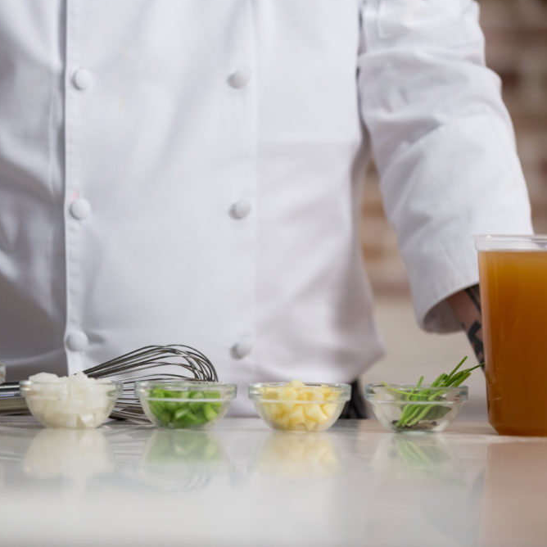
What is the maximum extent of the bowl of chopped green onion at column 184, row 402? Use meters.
0.070 metres
